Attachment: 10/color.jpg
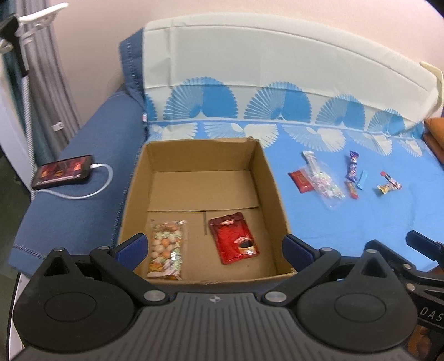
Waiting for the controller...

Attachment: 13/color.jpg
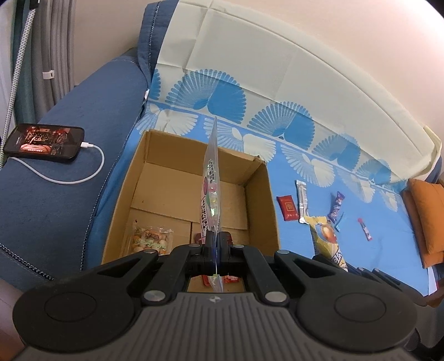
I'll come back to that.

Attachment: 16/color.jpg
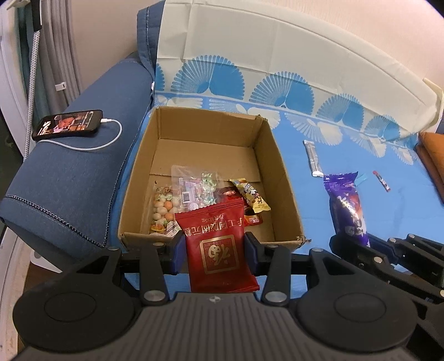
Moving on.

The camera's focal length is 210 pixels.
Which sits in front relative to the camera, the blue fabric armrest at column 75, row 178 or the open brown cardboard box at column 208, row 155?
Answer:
blue fabric armrest
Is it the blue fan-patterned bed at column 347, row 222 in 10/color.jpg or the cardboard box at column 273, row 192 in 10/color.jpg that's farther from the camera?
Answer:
blue fan-patterned bed
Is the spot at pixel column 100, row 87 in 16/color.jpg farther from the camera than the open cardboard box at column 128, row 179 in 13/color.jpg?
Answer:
yes
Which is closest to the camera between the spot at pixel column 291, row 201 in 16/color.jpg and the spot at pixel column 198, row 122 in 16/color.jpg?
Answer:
spot at pixel column 291, row 201 in 16/color.jpg
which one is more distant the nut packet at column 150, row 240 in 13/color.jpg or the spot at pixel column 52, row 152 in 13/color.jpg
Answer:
nut packet at column 150, row 240 in 13/color.jpg
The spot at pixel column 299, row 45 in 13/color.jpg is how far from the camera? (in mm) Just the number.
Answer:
511
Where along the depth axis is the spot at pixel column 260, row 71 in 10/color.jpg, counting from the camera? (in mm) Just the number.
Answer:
632
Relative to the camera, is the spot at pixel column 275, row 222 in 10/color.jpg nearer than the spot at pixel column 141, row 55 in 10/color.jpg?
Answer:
yes
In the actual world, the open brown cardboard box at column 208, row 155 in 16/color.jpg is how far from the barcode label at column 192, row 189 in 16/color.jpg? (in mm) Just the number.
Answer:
135
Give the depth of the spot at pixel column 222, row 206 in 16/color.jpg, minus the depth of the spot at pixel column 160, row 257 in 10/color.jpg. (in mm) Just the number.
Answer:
-203
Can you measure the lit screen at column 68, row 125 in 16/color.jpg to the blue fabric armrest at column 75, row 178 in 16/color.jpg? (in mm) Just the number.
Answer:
129
